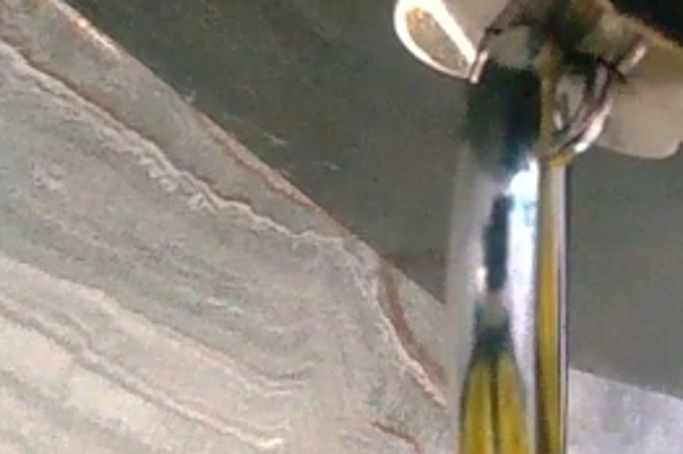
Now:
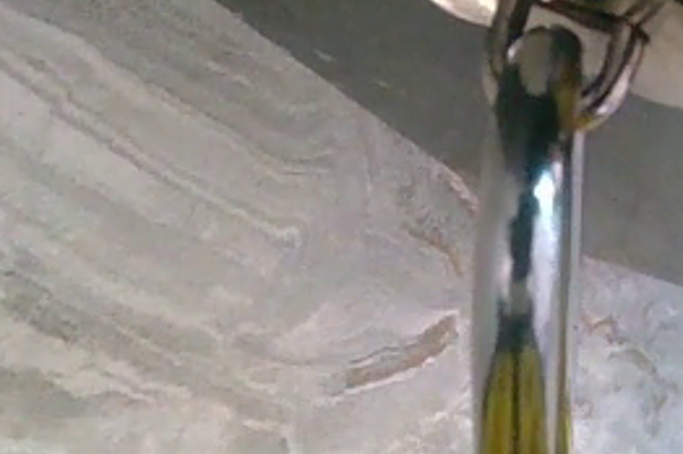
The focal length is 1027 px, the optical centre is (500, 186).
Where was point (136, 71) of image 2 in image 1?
[148, 315]
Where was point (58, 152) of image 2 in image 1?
[77, 396]
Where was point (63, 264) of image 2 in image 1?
out of view
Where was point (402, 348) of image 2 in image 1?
out of view
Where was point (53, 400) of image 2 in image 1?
out of view
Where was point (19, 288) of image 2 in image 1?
out of view
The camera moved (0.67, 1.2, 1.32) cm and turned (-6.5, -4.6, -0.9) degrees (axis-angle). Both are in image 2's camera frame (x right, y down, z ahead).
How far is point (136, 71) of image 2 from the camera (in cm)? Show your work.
Match in image 1: (148, 315)
Lens distortion: small
With the camera's turn undone = (148, 315) rotated by (6.5, 4.6, 0.9) degrees = (239, 191)
Parallax in y = 191 − 71 = 120 px
Pixels from centre = 191 − 186 = 5 px
Depth = (focal length × move down − pixels from centre × move ahead) / parallax = (1027 × 1.2 − 5 × 1.32) / 120 = (1232.4 − 6.6) / 120 = 1225.8 / 120 = 10.2 cm
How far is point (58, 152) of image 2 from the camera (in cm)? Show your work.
Match in image 1: (77, 396)
Lens distortion: small
With the camera's turn undone = (77, 396) rotated by (6.5, 4.6, 0.9) degrees = (174, 267)
Parallax in x = 174 − 58 = 116 px
Pixels from centre = 174 − 500 = -326 px
Depth = (focal length × move right − pixels from centre × move ahead) / parallax = (1027 × 0.67 − (-326) × 1.32) / 116 = (688.09 − (-430.32)) / 116 = 1118.41 / 116 = 9.6 cm
